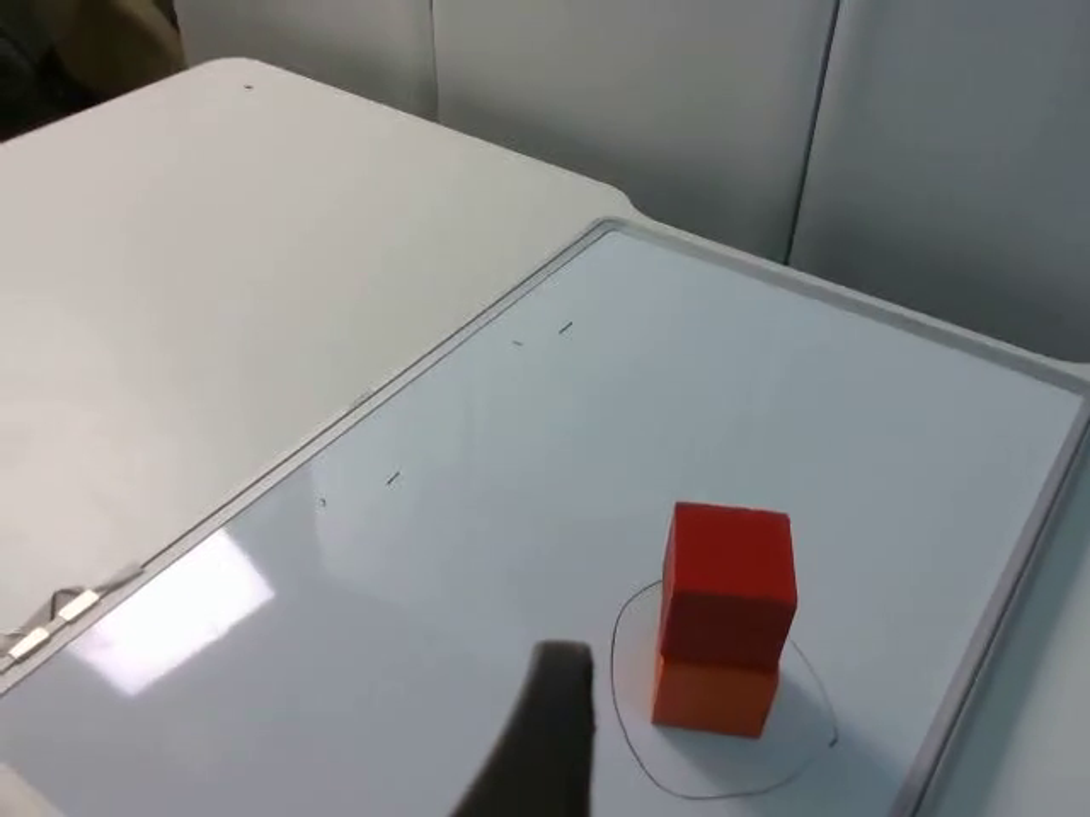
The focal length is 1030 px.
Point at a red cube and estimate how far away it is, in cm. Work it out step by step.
Pixel: (729, 579)
Endpoints: (722, 664), (738, 508)
Size in the image = √((738 - 722)² + (664 - 508)²) = 157 px
Physical size ≈ 6.6 cm
Depth = focal length · physical size / size in the image = 1030 · 6.6 / 157 = 43.3 cm
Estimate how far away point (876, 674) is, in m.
0.509
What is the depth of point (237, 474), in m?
0.613
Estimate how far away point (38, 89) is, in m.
2.023
